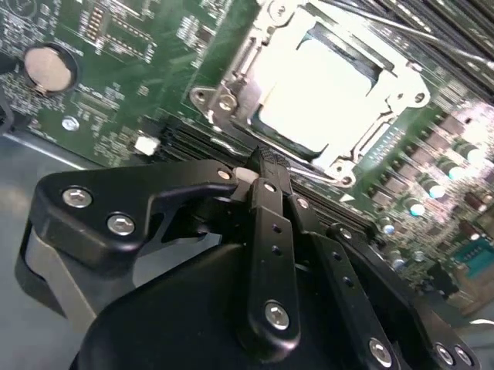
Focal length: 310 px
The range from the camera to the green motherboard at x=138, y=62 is 6 in.
